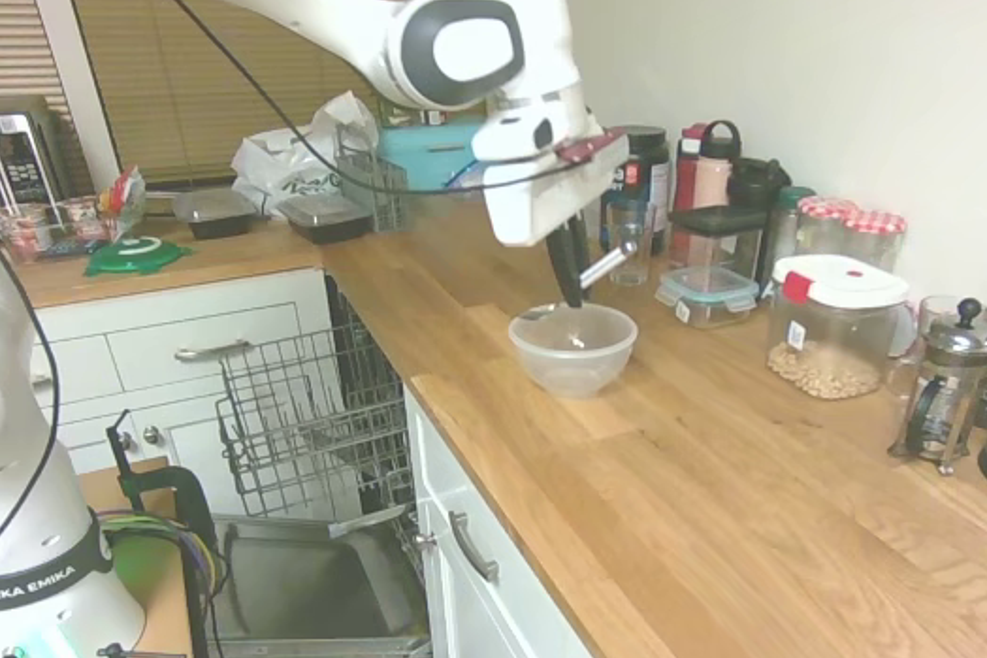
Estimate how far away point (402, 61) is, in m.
0.631
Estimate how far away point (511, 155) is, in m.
0.674
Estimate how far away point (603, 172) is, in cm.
81.4
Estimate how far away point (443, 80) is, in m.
0.631
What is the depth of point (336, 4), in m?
0.680
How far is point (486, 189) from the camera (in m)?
0.697
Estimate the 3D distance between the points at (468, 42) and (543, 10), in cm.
8.3
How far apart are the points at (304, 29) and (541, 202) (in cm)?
26.8
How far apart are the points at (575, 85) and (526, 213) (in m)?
0.141
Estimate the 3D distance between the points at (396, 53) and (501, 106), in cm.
11.3
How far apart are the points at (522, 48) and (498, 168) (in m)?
0.106
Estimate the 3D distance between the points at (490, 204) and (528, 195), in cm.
4.0
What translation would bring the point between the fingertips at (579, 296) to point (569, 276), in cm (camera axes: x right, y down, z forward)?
-1.1, -1.9, -2.8
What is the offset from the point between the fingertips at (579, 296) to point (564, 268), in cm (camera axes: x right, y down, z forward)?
-1.7, -2.6, -3.1
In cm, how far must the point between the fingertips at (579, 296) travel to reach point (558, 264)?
4.9
